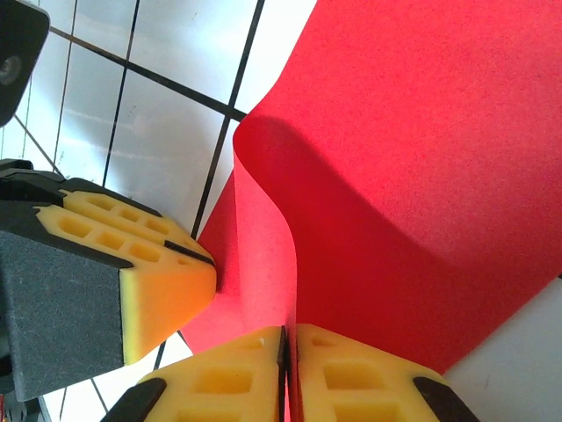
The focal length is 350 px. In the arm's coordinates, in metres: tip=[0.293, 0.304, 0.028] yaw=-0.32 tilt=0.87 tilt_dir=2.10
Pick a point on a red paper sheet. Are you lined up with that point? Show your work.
Red paper sheet: pixel (387, 213)
Where the gripper would land if lowered straight down: (324, 329)
Offset right in the picture ~ 0.022 m
Offset up in the picture ~ 0.035 m
Picture right, in the arm's axes = (cos(yaw), sin(yaw)) = (cos(-0.32), sin(-0.32)) = (0.949, -0.315)
Picture up, in the arm's axes = (-sin(yaw), cos(yaw)) = (0.315, 0.949)
Move = offset right * picture right + offset up * picture up = 0.022 * (0.949, -0.315) + 0.035 * (0.315, 0.949) = (0.032, 0.026) m
New position = tip + move = (0.293, 0.304) + (0.032, 0.026) = (0.325, 0.330) m
Length of the move = sqrt(0.032**2 + 0.026**2) = 0.041 m
Lined up (within 0.02 m)? 0.041 >= 0.02, so no
